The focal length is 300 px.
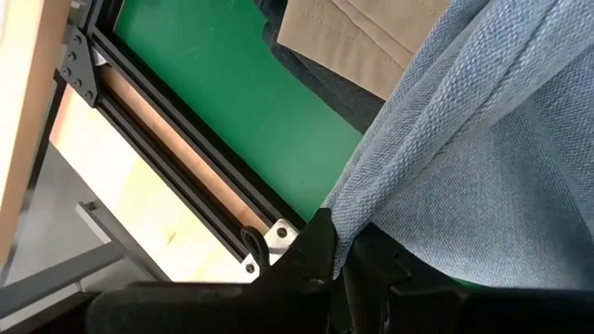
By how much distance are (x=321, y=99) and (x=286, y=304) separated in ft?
0.659

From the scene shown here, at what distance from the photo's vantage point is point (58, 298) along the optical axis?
6.023 ft

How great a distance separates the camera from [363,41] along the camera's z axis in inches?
6.24

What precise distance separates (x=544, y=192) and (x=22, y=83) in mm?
515

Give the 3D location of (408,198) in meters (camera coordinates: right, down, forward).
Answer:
(0.049, 0.012, 0.134)

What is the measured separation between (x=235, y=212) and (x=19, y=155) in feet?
1.152

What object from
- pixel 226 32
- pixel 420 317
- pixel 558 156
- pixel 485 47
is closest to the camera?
pixel 420 317

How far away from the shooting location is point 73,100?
360 mm

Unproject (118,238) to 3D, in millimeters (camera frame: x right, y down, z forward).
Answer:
(-1075, 407, 1768)

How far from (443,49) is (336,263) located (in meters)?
0.078

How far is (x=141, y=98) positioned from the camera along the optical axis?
1.024 ft

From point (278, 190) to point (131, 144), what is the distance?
17.3cm

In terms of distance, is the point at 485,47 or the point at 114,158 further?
the point at 114,158

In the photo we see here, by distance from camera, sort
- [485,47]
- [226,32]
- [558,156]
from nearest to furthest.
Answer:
[485,47] → [558,156] → [226,32]

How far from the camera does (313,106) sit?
0.250 metres

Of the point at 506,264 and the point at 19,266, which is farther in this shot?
the point at 19,266

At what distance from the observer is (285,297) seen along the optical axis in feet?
0.114

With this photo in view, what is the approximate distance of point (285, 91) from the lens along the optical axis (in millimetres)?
257

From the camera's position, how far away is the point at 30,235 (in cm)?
207.6

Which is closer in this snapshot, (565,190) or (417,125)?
(417,125)

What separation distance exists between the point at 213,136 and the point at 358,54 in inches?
6.84

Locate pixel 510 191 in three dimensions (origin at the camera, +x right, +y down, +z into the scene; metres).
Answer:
(0.098, 0.010, 0.139)

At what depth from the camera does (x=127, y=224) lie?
1.228ft
